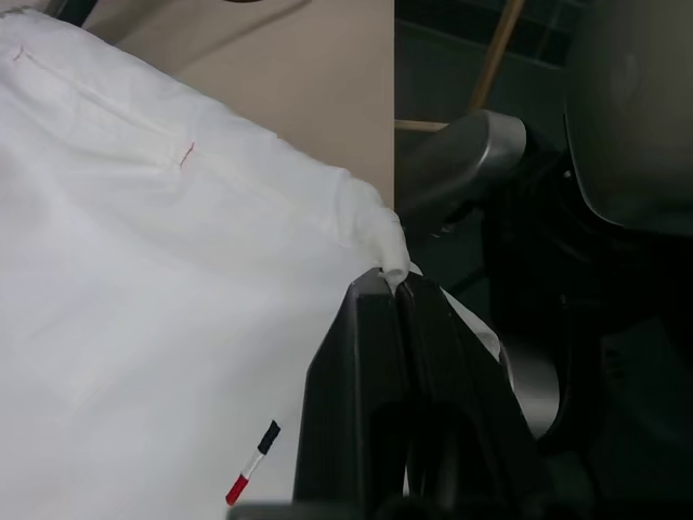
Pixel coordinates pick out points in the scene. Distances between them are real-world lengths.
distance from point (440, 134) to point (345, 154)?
approximately 241mm

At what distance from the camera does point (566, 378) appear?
approximately 318mm

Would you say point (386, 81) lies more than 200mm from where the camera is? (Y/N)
Y

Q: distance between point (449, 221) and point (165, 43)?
approximately 340mm

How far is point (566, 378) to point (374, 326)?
approximately 307mm

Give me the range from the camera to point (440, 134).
approximately 461mm

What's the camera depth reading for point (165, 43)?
approximately 295mm

